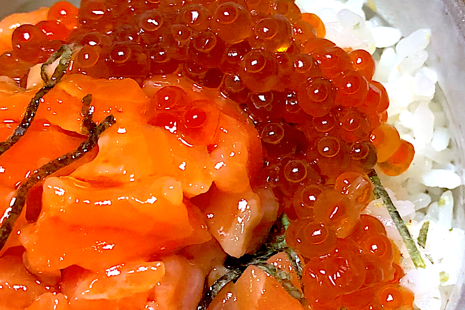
> Could you estimate how far the orange salmon piece @ (110, 223) is from the camera?
Somewhere near 22.3 cm.
> Between the ikura egg cluster @ (275, 96) and the orange salmon piece @ (110, 223), what's the distance?
The distance is about 4.5 cm.
> Tell me how far into the scene the point at (145, 184) sits, measured from the camera.
Somewhere near 22.2 cm.
> I need the actual distance from the point at (162, 109) to the point at (317, 214), not the on-screen one.
approx 3.8 cm
> How far does the ikura egg cluster lie from the point of view of this shot?
Approximately 24.1 cm.
> Quick one: depth of the point at (299, 226)?
Roughly 23.3 cm from the viewpoint.
> Checking: how far is the point at (162, 109) from my camera right now?
Its depth is about 23.2 cm.
